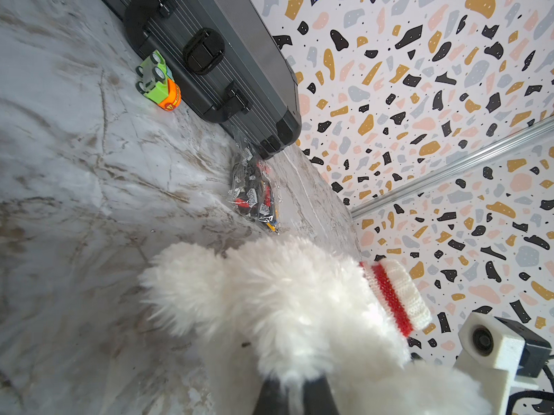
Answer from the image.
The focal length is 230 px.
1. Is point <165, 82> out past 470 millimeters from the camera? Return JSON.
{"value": false}
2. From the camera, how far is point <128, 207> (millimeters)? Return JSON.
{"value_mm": 208}
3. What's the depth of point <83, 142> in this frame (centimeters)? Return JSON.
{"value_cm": 20.1}
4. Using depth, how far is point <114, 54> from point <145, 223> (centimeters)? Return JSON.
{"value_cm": 17.6}
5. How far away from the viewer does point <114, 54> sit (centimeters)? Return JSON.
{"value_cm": 26.2}
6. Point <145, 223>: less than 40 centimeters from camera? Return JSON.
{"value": true}
